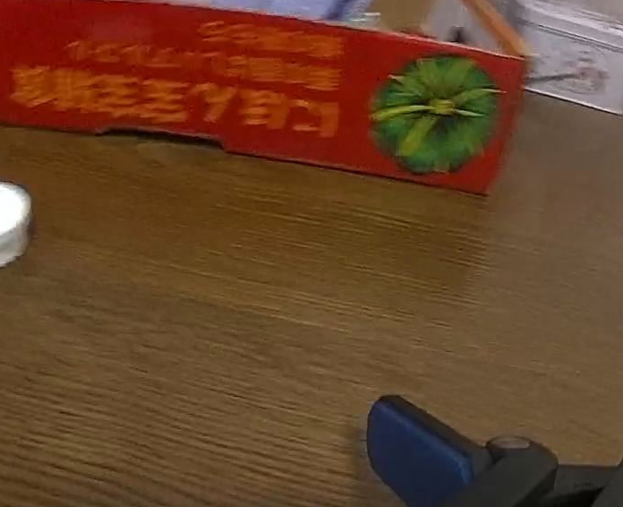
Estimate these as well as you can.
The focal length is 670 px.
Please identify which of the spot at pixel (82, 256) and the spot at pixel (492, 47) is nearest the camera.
The spot at pixel (82, 256)
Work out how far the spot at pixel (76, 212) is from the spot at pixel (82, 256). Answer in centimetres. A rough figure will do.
3 cm
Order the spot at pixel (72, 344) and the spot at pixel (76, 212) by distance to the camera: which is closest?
The spot at pixel (72, 344)
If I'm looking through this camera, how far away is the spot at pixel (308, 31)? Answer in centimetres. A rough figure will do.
27 cm
